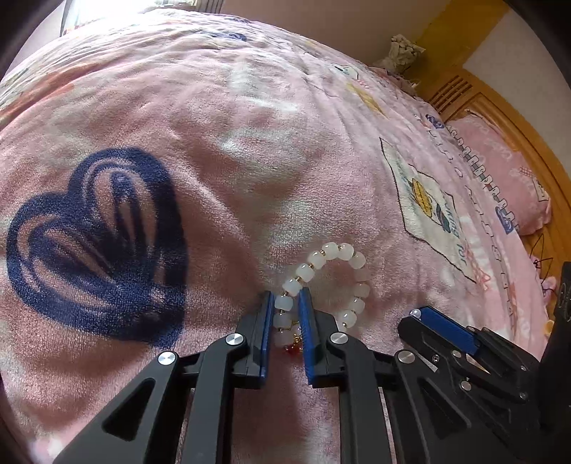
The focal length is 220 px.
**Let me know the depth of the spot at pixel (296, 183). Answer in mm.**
Roughly 142 mm.

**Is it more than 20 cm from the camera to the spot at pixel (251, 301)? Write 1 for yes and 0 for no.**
0

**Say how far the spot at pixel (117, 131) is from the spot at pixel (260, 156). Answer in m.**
Roughly 0.106 m.

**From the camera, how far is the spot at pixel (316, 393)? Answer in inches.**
Roughly 3.8 in.

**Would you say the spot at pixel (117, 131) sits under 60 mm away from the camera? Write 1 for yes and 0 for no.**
0

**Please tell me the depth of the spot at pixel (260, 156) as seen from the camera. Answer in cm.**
Roughly 13.9 cm.

